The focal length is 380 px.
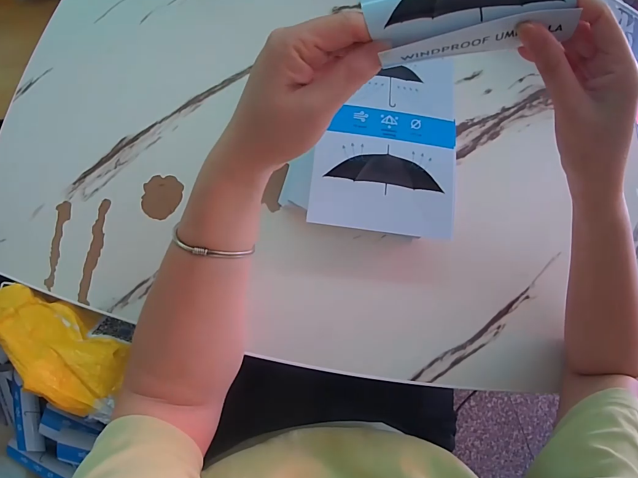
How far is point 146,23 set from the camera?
345 millimetres

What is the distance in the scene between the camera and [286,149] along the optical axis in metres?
0.197

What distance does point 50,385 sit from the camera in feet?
0.766

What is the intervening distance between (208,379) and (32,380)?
0.151m

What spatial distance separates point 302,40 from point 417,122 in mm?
166

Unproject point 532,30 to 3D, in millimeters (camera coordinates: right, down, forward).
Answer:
(115, -102, 149)

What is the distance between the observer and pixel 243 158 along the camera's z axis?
7.98 inches

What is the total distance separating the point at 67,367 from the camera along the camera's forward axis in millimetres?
254

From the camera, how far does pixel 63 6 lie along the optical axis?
0.348 metres

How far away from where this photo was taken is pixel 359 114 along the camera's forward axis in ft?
1.015

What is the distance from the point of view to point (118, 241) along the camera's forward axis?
0.312 meters

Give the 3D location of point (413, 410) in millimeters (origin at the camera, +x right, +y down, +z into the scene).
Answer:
(118, 204, 410)

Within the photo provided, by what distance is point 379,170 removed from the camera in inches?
11.99

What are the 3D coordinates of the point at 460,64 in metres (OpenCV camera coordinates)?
(0.157, -0.180, 0.351)

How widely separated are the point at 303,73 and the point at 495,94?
0.861ft
